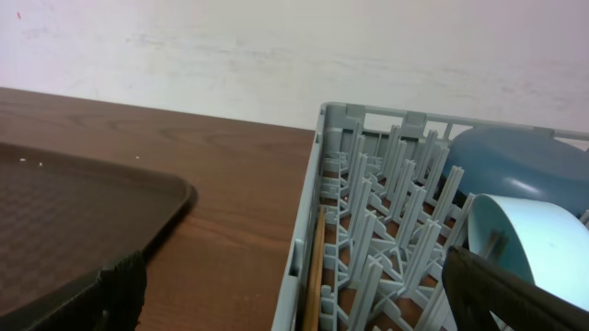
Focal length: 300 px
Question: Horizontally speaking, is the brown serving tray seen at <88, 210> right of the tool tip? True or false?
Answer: False

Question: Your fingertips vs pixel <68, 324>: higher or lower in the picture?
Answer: In the picture, the fingertips appear higher than pixel <68, 324>.

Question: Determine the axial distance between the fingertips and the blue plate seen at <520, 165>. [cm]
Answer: About 22.8 cm.

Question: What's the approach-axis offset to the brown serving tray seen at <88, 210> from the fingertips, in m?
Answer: About 0.228 m, forward only.

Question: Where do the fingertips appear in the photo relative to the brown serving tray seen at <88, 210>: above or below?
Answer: In the photo, the fingertips are below the brown serving tray seen at <88, 210>.

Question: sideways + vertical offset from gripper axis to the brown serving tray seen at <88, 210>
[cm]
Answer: To line the gripper up with the brown serving tray seen at <88, 210> in its own frame, it should move 24.6 cm left and 12.7 cm down.

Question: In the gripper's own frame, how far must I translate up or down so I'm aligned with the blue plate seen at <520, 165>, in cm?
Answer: For the arm to point straight at the blue plate seen at <520, 165>, its up/down shift in the gripper's own frame is 6.6 cm down.

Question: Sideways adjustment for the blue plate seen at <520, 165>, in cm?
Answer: Roughly 25.2 cm right for the blue plate seen at <520, 165>.

